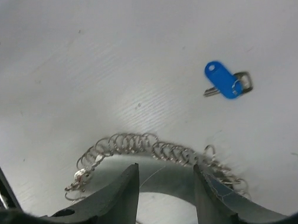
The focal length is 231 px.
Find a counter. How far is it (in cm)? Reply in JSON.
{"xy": [69, 58], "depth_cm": 27.5}
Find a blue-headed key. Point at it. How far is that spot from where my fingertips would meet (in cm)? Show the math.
Where the fingertips would meet: at (166, 168), depth ≈ 14.9 cm
Blue-headed key: at (222, 80), depth ≈ 24.8 cm
Ahead = object depth - fingertip depth = 24.8 - 14.9 = 9.9 cm
Right of the fingertips ≈ 5.9 cm
Down from the fingertips ≈ -8.4 cm
Distance = √(ahead² + right² + down²) = √(9.9² + 5.9² + (-8.4)²) = 14.3 cm
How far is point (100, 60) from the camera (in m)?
0.270
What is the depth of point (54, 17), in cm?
27.9
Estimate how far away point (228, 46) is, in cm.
25.2
